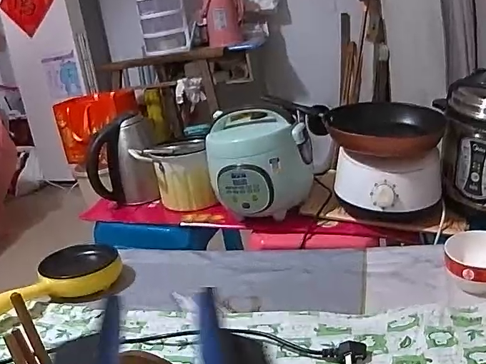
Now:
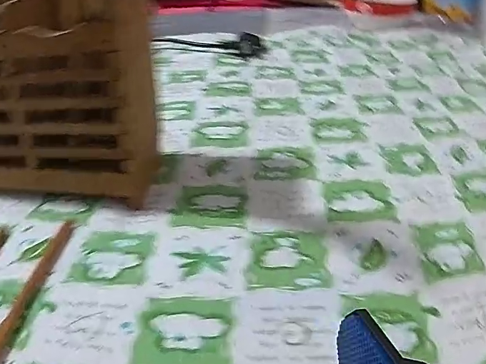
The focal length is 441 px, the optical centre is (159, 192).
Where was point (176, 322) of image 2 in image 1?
out of view
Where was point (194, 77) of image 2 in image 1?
out of view
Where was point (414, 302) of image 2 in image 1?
out of view
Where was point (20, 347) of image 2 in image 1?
out of view
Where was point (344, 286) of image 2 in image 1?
out of view
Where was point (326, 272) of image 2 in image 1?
out of view
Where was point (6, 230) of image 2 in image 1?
out of view
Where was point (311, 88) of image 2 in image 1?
out of view
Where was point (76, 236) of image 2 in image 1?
out of view
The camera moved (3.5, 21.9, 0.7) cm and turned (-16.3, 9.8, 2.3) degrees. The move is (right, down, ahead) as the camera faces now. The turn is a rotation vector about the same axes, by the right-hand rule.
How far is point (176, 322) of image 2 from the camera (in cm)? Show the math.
In image 1: out of view, so can't triangulate
Estimated depth ≈ 19.8 cm
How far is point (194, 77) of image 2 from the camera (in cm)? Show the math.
In image 1: out of view, so can't triangulate
Estimated depth ≈ 46.2 cm
